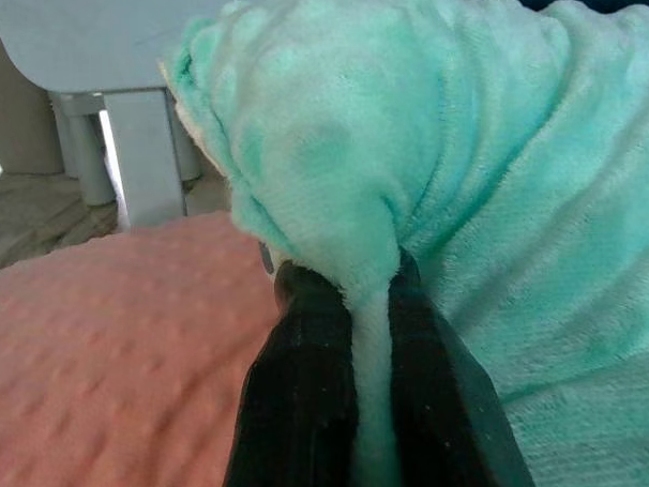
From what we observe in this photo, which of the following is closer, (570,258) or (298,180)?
(298,180)

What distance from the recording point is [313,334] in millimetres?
66

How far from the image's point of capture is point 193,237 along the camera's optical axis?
0.282m

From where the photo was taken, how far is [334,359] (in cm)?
6.3

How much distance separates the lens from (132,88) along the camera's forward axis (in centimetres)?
33.4

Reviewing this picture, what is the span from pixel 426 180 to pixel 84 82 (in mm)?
327

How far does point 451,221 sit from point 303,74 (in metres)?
0.045

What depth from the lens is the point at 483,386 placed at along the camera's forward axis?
64 millimetres

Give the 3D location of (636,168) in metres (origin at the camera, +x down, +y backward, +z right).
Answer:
(-0.018, -0.103, 0.073)

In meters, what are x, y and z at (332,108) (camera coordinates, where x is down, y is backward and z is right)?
(-0.024, -0.079, 0.001)

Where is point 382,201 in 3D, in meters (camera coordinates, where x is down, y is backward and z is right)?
(-0.007, -0.079, 0.011)

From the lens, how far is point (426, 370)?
6.2 cm

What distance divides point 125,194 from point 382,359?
0.350 metres

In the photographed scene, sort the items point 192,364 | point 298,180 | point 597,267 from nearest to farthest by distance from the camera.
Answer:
point 298,180
point 597,267
point 192,364

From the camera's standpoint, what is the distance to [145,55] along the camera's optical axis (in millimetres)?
327

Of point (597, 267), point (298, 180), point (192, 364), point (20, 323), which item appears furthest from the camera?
point (20, 323)

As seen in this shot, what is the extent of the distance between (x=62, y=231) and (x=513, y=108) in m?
1.177

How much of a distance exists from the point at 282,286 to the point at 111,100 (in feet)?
1.067

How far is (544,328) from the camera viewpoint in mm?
92

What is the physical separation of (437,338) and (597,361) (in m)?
0.046

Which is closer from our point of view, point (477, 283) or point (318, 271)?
point (318, 271)

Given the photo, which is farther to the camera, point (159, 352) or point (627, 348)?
point (159, 352)

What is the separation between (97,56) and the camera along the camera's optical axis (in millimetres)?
321
